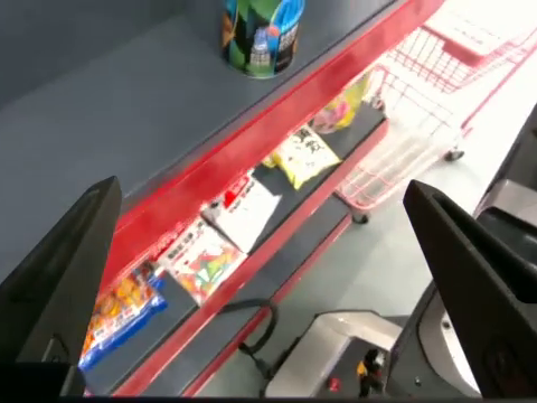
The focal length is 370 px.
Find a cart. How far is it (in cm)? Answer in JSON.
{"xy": [437, 77], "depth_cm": 79.8}
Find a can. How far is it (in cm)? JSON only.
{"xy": [258, 28], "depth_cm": 29.6}
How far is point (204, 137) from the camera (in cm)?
28.5
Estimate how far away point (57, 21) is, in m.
0.352
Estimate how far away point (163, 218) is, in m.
0.270
